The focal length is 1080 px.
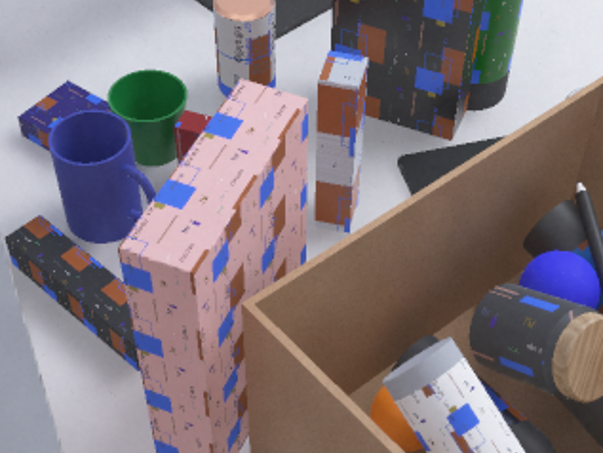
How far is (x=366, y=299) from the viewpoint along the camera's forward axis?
881 millimetres

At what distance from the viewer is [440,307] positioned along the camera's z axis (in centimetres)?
99.2

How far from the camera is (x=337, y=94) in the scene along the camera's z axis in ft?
3.202

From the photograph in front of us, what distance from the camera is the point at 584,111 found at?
94.5 centimetres

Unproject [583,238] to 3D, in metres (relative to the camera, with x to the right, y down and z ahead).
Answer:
(0.240, 0.010, 0.907)

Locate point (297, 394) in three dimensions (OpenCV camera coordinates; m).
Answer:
(-0.003, 0.120, 0.770)

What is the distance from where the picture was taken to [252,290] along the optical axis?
0.826 metres

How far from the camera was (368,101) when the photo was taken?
1212mm

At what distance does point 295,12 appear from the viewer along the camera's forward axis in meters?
1.339

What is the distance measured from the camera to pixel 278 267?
87.5 centimetres

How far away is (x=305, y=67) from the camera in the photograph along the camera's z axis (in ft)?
4.214
